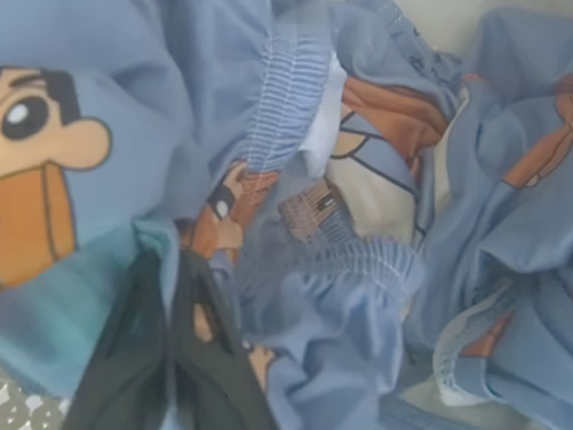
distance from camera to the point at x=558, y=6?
19.8 centimeters.

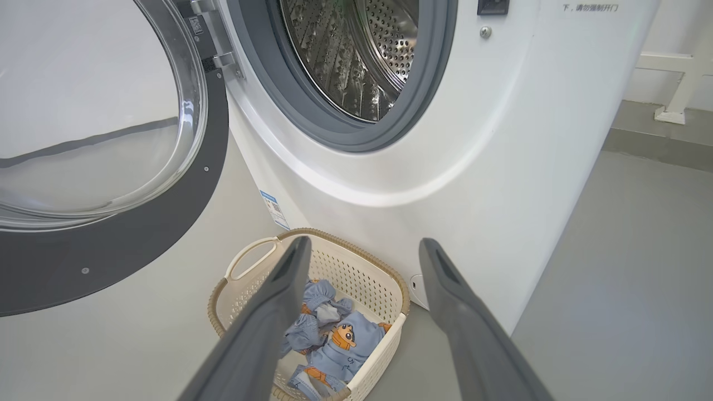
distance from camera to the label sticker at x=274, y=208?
63.7 centimeters.

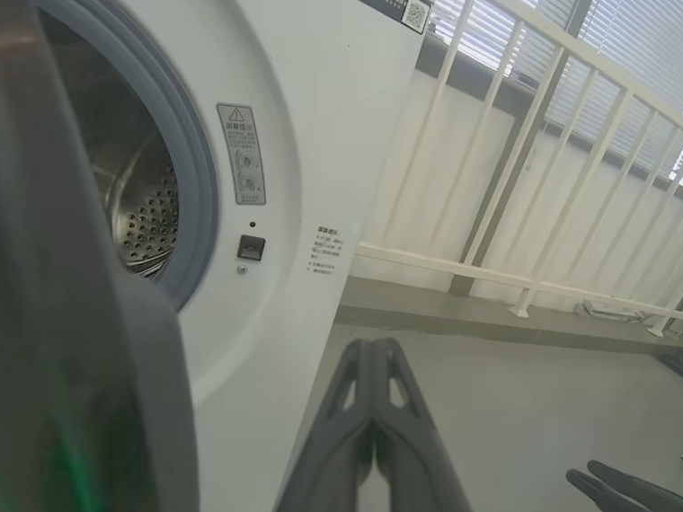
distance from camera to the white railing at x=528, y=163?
140.6 centimeters.

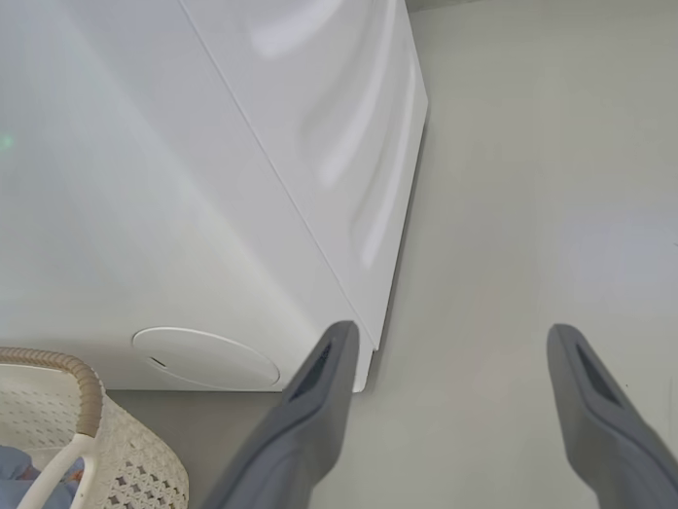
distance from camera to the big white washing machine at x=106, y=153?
21.7 centimeters.

